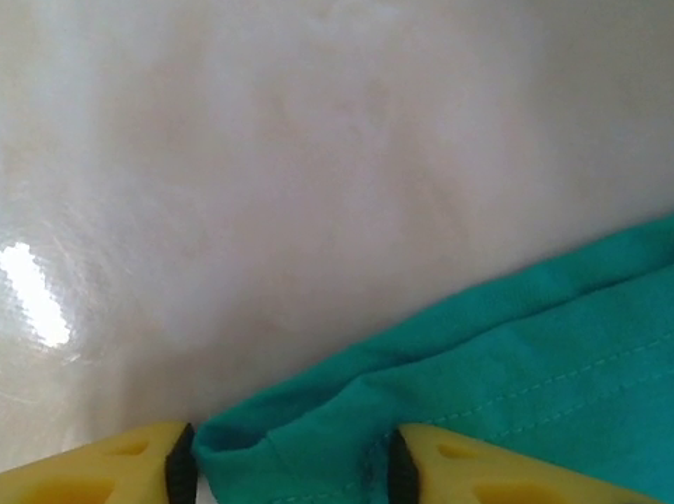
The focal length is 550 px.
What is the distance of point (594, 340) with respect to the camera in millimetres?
93

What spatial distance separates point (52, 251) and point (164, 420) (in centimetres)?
3.4

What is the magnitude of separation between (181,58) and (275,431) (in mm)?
61

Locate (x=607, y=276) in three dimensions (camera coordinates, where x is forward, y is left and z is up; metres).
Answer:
(0.093, -0.044, -0.004)

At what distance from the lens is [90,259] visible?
8.8 cm

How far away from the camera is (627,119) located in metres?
0.09

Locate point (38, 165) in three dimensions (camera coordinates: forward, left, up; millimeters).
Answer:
(85, 48, 14)

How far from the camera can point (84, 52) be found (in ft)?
0.27

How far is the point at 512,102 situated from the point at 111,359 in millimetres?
78

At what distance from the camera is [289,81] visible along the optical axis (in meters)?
0.09

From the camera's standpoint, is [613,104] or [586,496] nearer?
[586,496]

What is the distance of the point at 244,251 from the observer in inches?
3.53

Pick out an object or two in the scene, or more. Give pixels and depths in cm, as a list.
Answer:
- teal t-shirt [551, 370]: 9.3 cm

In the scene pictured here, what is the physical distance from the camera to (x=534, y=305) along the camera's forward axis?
9.2 centimetres

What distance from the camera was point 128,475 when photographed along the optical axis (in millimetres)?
69

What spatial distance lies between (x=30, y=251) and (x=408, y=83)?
2.65 inches

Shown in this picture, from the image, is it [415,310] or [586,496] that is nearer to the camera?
[586,496]
